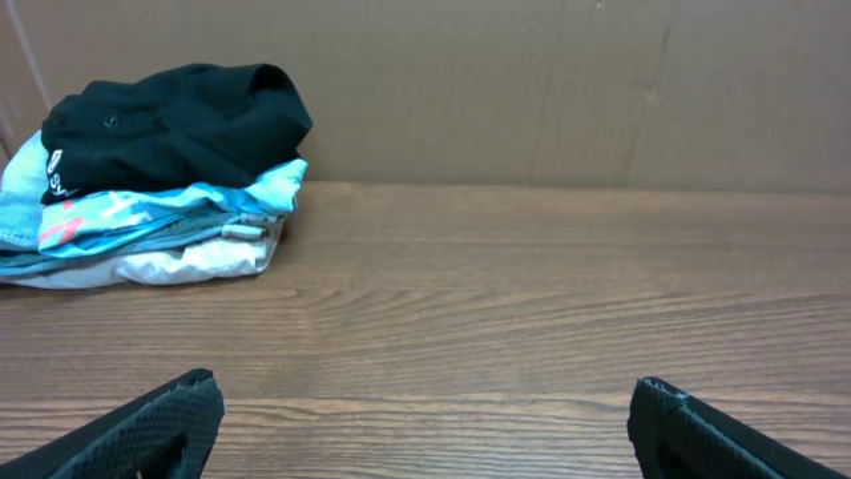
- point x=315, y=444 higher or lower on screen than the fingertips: lower
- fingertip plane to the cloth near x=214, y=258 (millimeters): 270
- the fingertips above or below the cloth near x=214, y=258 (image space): below
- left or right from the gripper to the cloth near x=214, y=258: left
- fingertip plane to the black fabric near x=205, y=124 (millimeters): 335
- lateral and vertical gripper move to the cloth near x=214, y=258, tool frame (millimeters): left by 191, down by 113
